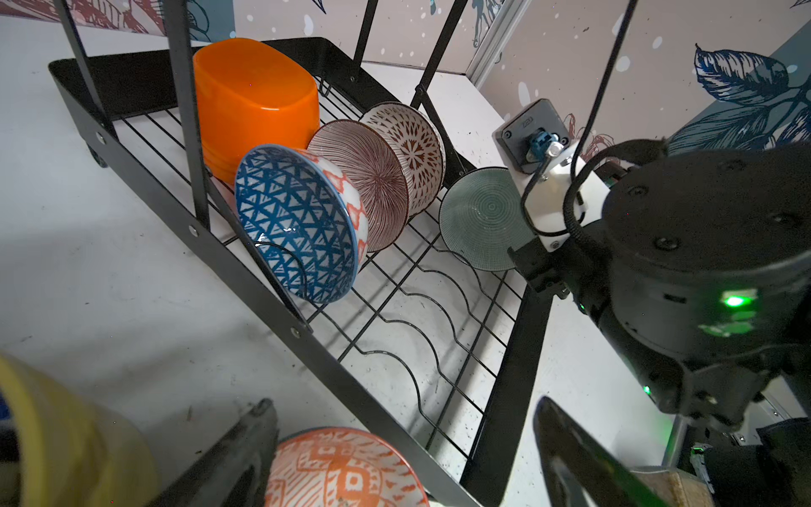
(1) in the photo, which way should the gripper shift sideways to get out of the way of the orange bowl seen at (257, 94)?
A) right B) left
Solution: A
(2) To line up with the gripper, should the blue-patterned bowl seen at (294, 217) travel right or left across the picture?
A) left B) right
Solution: B
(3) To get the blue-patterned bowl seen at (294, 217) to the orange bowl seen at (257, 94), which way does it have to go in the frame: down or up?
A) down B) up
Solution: B
